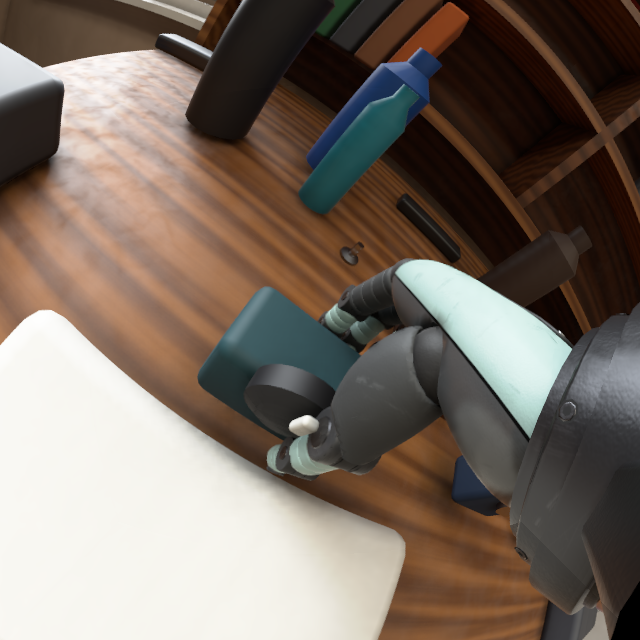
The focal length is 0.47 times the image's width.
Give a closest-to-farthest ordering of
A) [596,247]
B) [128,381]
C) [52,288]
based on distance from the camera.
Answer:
1. [128,381]
2. [52,288]
3. [596,247]

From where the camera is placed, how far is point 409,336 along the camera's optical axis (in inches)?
3.09

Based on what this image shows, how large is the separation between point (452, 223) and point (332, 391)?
3.086 feet

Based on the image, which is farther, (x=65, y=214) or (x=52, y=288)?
(x=65, y=214)

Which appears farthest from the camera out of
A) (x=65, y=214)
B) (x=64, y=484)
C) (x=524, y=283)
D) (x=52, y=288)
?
(x=524, y=283)

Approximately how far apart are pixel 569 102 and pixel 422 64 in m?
0.437

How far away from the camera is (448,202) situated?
79.4cm

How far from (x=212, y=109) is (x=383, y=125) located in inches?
8.30

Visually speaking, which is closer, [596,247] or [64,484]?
[64,484]

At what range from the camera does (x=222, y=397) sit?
0.157 metres

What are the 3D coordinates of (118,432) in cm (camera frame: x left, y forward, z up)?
(8.8, 10.3, -4.9)

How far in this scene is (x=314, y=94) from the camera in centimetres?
69.2

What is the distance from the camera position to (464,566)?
0.237 metres

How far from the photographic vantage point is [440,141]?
68.0 cm

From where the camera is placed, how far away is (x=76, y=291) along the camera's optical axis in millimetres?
165

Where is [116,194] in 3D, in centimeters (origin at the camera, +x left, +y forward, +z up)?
(19.0, 21.6, 11.7)

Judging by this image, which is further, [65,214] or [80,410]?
[65,214]

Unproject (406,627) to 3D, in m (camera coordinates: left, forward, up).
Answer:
(-0.082, 0.166, -0.292)

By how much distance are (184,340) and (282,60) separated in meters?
0.331

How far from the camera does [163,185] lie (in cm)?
25.4

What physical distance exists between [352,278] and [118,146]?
321mm

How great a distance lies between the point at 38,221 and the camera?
15.9cm

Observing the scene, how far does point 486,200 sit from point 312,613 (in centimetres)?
95.8
